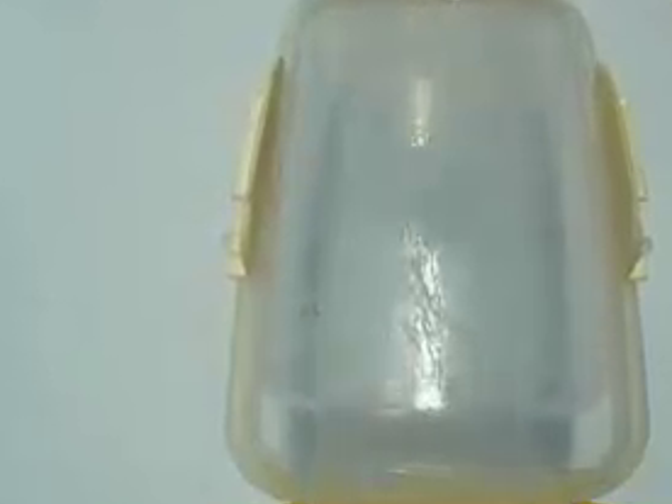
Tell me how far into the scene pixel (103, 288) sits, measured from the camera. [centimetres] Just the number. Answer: 24
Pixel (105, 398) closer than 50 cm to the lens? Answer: yep
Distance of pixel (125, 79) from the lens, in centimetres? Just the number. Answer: 29
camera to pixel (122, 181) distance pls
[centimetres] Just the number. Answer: 26
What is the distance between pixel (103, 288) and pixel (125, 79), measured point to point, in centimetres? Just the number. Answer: 13
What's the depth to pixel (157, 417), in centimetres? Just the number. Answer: 21
